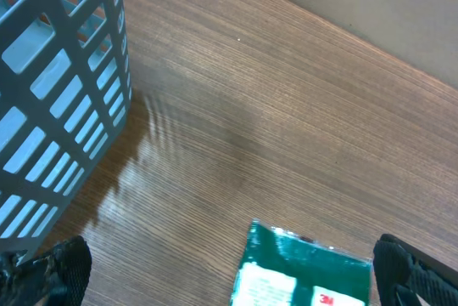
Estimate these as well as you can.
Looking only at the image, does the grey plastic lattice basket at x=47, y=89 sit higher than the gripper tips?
Yes.
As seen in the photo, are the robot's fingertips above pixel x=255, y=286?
Yes.
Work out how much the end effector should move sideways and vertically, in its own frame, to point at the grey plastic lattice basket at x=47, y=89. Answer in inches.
Move 3.9 inches to the left and 1.5 inches up.
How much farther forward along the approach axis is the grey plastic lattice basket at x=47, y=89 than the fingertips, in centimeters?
Something like 7.4 centimeters.
